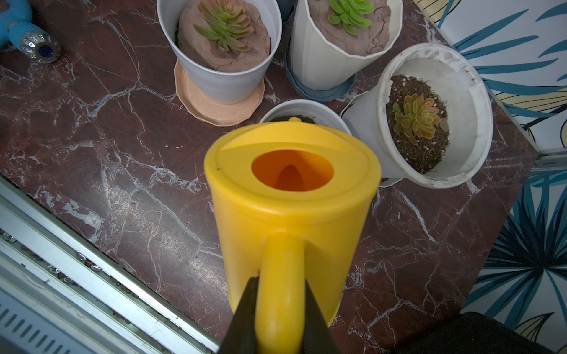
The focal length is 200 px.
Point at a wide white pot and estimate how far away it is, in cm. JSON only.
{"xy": [428, 62], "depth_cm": 26.3}
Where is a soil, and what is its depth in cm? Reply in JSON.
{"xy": [424, 155], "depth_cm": 28.5}
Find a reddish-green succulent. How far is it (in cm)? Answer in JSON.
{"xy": [416, 122], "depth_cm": 27.1}
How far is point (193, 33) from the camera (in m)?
0.23
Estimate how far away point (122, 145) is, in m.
0.29
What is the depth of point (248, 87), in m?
0.26
